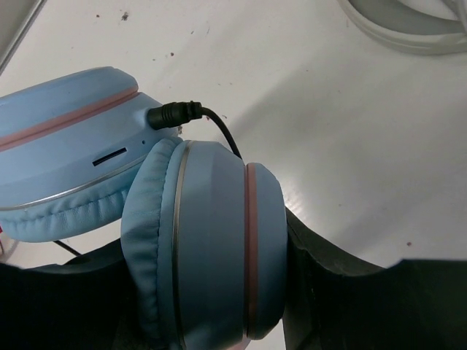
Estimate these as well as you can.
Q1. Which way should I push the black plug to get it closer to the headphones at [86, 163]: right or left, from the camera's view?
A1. left

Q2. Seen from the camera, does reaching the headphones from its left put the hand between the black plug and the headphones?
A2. no

